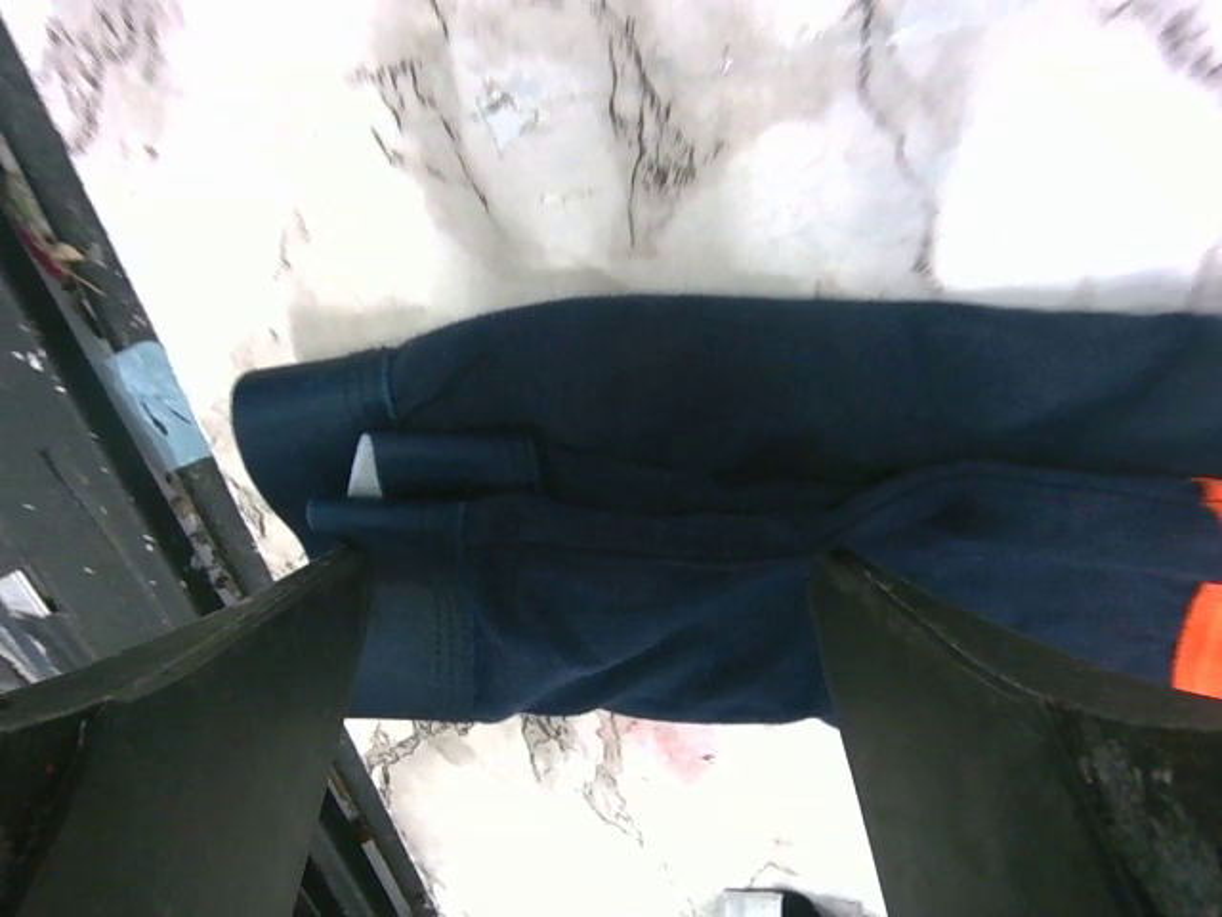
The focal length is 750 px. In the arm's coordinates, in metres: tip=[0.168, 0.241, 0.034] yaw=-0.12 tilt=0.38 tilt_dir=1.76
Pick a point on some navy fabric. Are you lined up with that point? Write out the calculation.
Navy fabric: pixel (1007, 457)
Spot straight below the gripper: (585, 561)
Error right in the picture ≈ 0.079 m
Error up in the picture ≈ 0.022 m
Picture right, in the arm's axes = (cos(yaw), sin(yaw)) = (cos(-0.12), sin(-0.12)) = (0.993, -0.120)
Picture up, in the arm's axes = (-sin(yaw), cos(yaw)) = (0.120, 0.993)
Move = error right × picture right + error up × picture up = 0.079 × (0.993, -0.120) + 0.022 × (0.120, 0.993) = (0.081, 0.012) m
Target = tip + move = (0.168, 0.241) + (0.081, 0.012) = (0.249, 0.253) m
Length of the move = √(0.081² + 0.012²) = 0.082 m
Lined up (within 0.02 m)? 0.082 ≥ 0.02, so no
